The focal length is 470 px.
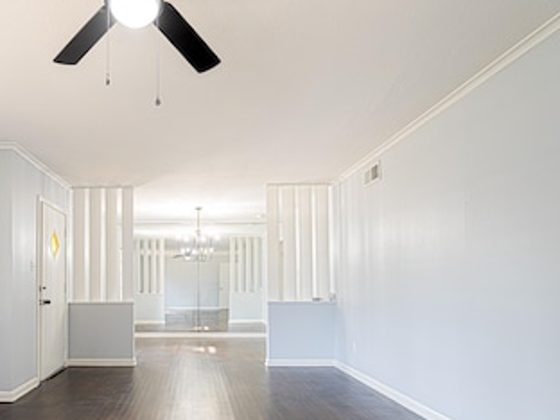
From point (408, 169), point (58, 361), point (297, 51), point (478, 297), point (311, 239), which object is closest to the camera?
point (297, 51)

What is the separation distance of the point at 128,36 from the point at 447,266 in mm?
3029

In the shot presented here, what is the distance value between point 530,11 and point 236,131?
2380 mm

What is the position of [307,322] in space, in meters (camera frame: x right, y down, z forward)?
(0.37, 1.66, 6.93)

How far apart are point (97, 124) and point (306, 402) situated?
3430 millimetres

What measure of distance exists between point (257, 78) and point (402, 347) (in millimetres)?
3072

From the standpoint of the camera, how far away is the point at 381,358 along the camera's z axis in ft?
17.8

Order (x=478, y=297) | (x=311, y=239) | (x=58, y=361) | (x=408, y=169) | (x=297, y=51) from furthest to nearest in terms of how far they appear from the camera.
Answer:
(x=311, y=239) > (x=58, y=361) > (x=408, y=169) > (x=478, y=297) > (x=297, y=51)

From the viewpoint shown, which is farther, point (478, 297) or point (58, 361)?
point (58, 361)

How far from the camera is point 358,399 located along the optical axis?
5018mm

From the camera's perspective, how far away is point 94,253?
6.85 metres

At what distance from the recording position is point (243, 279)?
1308cm

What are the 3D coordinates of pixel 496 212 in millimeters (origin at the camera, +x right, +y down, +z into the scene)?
(1434, 51, 3620)

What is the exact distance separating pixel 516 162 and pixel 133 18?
2627 mm

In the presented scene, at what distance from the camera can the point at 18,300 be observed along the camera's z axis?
451 centimetres

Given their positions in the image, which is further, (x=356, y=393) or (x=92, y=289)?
(x=92, y=289)

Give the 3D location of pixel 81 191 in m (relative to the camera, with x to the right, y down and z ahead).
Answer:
(-3.06, -0.30, 6.91)

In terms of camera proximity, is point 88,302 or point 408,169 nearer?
point 408,169

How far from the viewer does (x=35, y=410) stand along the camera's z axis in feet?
13.2

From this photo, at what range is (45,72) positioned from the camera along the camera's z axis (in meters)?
3.13

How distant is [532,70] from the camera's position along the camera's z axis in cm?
335

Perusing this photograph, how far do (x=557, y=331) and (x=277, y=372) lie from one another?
13.1 ft

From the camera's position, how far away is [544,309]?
311 cm
